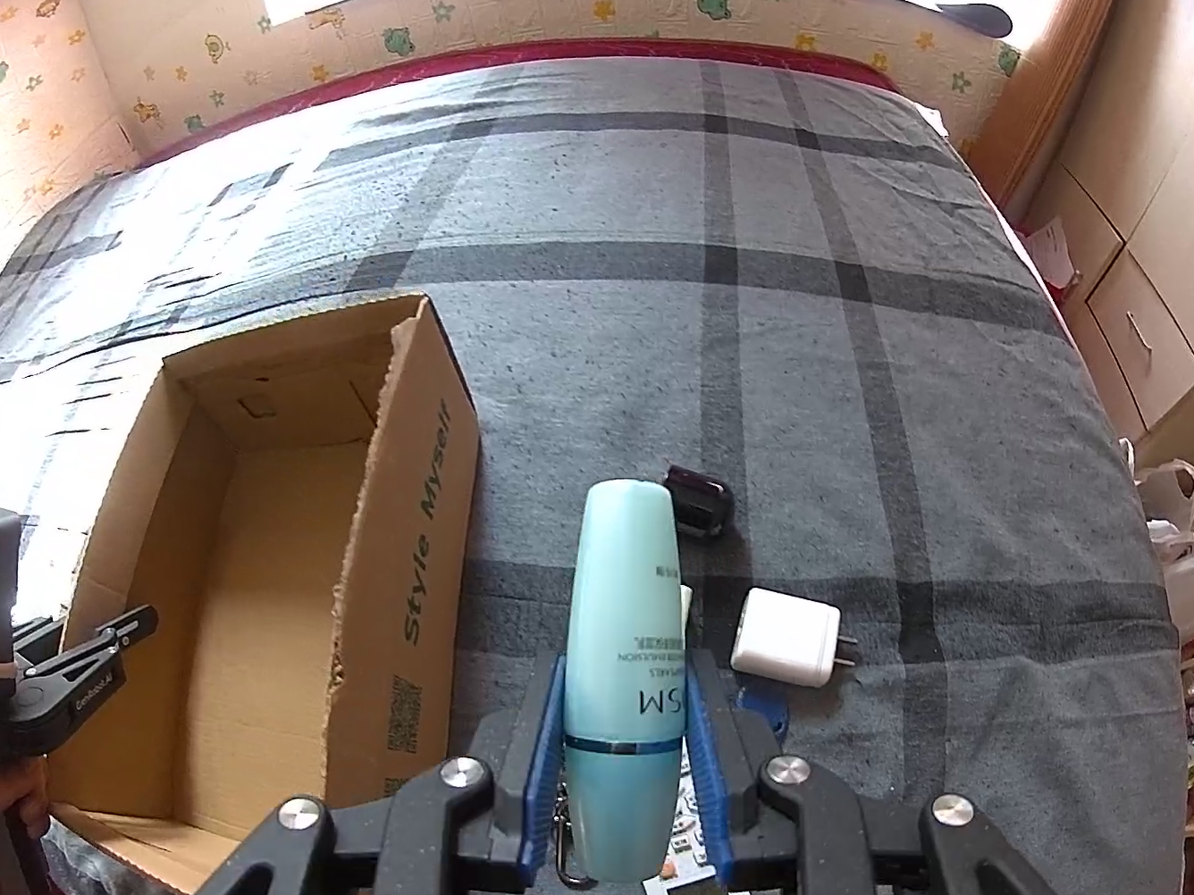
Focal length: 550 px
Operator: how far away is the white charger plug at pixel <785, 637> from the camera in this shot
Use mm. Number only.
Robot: 265
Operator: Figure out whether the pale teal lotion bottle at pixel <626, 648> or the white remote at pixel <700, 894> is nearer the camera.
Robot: pale teal lotion bottle
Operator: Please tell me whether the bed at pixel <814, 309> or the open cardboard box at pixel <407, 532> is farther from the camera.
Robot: bed
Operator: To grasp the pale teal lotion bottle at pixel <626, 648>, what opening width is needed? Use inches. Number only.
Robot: 1.0
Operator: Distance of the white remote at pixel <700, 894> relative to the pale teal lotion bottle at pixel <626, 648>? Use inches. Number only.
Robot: 7.6
